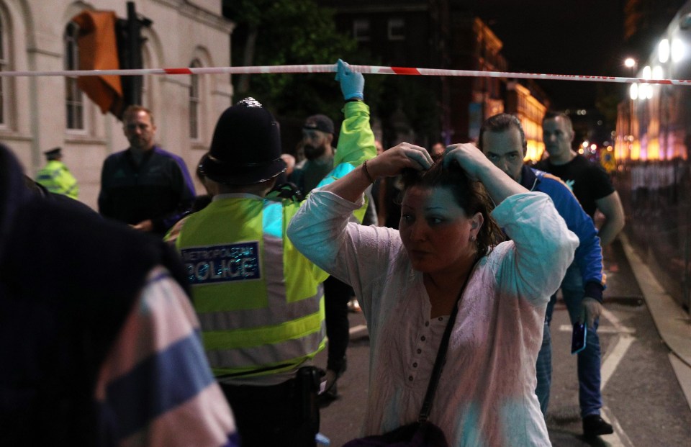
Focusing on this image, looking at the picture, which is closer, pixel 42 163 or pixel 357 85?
pixel 357 85

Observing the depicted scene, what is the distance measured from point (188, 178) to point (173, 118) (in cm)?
1446

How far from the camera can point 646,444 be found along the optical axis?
5.22m

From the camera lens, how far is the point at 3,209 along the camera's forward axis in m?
1.02

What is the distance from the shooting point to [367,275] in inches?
97.6

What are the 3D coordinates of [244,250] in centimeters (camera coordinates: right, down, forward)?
(-37, 10, 279)

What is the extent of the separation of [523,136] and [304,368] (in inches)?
82.6

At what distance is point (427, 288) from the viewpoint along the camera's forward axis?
235 cm

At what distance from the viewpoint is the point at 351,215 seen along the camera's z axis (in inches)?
109

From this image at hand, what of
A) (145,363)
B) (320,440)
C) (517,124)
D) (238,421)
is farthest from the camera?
(517,124)

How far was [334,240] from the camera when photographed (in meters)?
2.46

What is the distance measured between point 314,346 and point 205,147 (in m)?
19.9

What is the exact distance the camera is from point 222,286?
2775 millimetres

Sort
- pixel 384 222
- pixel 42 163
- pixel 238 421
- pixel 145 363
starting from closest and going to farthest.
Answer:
pixel 145 363 < pixel 238 421 < pixel 384 222 < pixel 42 163

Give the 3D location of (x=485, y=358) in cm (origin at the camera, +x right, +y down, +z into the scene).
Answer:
(40, 39, 217)

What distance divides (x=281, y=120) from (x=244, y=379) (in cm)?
2292

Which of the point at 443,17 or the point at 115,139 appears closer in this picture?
the point at 115,139

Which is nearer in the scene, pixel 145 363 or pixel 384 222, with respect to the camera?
pixel 145 363

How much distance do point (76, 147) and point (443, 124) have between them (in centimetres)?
5388

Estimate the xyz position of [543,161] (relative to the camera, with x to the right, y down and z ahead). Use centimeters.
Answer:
(167, -52, 643)

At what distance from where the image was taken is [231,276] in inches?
109

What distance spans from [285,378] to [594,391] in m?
3.20

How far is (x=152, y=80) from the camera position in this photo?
62.6 ft
